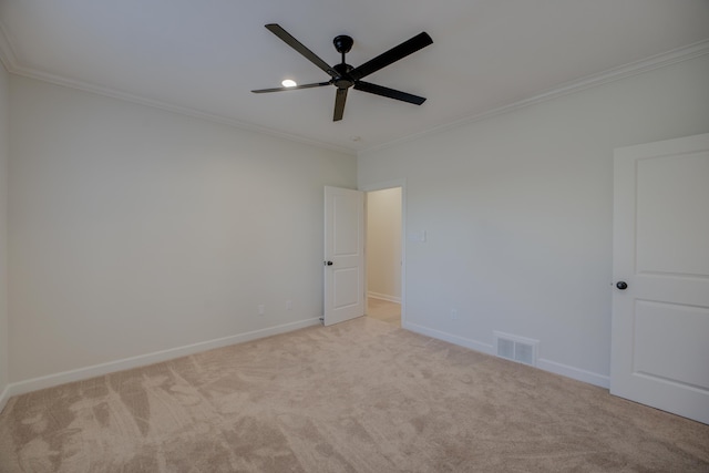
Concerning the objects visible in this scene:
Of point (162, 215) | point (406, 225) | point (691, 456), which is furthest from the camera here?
point (406, 225)

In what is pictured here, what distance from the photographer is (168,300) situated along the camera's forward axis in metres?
3.17

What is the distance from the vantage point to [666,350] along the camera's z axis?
222cm

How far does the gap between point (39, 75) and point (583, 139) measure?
475cm

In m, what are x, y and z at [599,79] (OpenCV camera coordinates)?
(2.09, -1.34, 2.52)

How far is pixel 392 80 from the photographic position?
2619 millimetres

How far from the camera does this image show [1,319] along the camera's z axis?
7.55 feet

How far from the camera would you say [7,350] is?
7.88ft

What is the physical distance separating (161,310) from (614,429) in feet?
13.1

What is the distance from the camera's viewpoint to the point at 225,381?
8.82ft

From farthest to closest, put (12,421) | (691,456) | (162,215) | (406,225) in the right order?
(406,225) → (162,215) → (12,421) → (691,456)

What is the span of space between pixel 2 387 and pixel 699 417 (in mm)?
5174

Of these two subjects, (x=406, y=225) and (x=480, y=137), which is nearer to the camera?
(x=480, y=137)

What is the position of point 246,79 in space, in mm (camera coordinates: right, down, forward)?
(-954, -1389, 2615)

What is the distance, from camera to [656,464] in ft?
5.62

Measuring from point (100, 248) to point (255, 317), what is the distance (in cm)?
176

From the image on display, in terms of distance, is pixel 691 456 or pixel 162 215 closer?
pixel 691 456

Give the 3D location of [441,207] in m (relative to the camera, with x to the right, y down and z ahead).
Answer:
(1.10, -0.36, 3.73)

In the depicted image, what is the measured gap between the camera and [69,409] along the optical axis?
226 centimetres

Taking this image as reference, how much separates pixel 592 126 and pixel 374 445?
3114 millimetres

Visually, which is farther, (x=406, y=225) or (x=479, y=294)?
(x=406, y=225)

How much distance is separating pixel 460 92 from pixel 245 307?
11.1 ft

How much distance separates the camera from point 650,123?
2.36 meters
